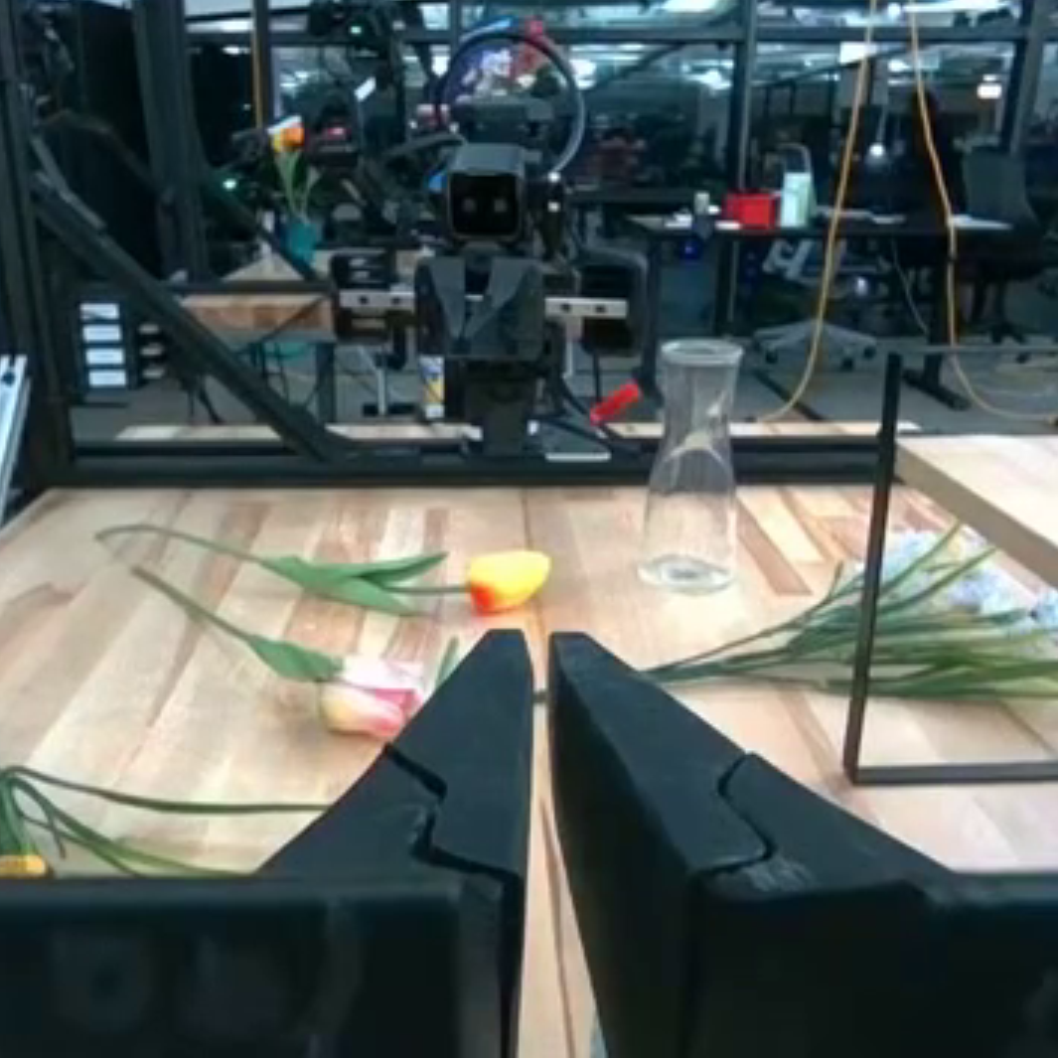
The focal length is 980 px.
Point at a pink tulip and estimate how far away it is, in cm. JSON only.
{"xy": [368, 701], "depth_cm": 45.0}
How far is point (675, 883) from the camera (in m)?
0.065
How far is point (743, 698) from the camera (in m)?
0.468
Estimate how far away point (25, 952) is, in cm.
3.4
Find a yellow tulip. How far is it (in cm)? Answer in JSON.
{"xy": [508, 576], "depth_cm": 56.5}
